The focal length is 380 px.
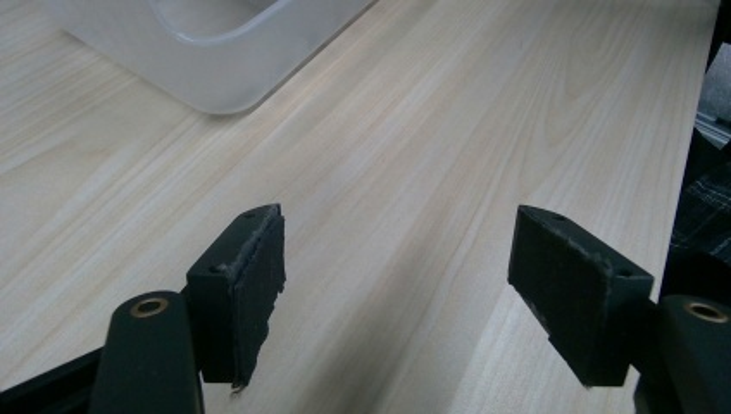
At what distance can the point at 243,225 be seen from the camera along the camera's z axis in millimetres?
78

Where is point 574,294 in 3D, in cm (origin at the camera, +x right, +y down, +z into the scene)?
(4.2, 1.8, 7.5)

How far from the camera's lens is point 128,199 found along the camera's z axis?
0.159m

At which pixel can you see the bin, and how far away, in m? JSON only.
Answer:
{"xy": [214, 52], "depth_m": 0.140}

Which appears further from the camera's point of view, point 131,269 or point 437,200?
point 437,200

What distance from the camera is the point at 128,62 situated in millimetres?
179

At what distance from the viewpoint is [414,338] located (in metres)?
0.143

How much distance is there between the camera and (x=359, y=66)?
213 millimetres

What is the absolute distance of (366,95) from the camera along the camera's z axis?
7.97 inches

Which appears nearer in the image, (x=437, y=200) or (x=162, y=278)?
(x=162, y=278)

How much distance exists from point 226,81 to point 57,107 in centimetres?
9.1

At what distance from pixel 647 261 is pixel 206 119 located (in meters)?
0.217

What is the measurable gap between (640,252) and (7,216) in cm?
27.2

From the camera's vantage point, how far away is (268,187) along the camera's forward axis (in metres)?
0.169

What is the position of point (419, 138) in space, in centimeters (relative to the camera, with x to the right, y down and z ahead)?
(2.8, -3.5, 19.2)

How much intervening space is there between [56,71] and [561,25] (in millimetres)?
303

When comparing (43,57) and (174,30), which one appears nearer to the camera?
(174,30)

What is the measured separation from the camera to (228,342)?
0.063 metres
